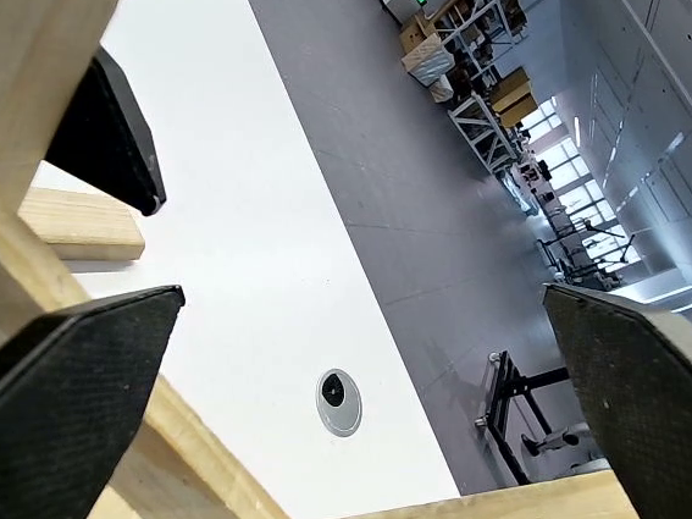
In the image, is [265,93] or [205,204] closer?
[205,204]

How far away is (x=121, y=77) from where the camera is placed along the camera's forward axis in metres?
0.119

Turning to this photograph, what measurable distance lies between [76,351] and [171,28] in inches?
16.21

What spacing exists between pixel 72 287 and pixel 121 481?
0.202ft

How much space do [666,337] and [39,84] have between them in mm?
149

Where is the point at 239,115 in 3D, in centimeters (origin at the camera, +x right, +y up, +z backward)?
(-11.1, 15.1, -39.8)

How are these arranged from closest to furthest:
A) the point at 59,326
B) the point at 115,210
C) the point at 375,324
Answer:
the point at 59,326 < the point at 115,210 < the point at 375,324

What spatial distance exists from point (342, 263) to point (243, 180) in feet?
0.449

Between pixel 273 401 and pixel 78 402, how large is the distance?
21.7cm

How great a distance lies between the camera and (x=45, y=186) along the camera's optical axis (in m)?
0.218

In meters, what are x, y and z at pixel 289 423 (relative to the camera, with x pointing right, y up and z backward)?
(-0.041, -0.120, -0.267)

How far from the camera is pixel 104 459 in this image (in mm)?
69

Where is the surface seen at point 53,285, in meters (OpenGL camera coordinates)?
(-0.075, -0.007, -0.096)

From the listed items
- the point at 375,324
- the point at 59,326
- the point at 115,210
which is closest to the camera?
the point at 59,326

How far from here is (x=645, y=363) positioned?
0.063 metres

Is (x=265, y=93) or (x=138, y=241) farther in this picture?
(x=265, y=93)

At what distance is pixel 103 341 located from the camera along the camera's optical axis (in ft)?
0.227

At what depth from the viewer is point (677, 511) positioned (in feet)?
0.186

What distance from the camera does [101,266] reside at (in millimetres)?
220

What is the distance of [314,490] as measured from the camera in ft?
0.839

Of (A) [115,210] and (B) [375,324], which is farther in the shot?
(B) [375,324]

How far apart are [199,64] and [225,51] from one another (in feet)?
0.197

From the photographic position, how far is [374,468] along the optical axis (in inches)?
12.16
